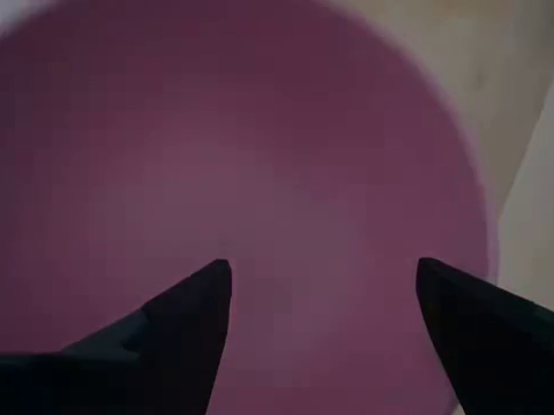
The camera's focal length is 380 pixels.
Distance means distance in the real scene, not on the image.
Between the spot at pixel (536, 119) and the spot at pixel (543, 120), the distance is 0.5 cm.
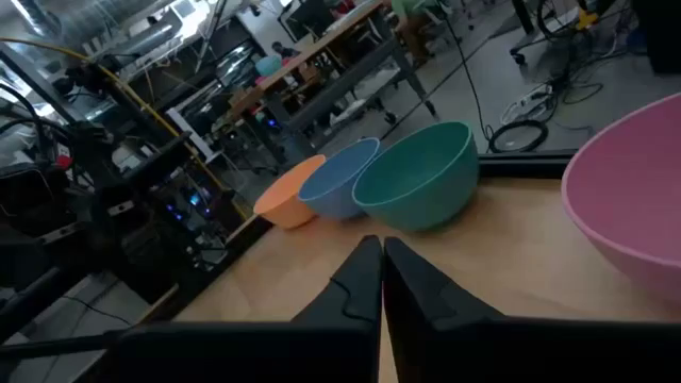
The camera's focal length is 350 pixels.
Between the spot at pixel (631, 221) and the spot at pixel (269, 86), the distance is 218.5 cm.
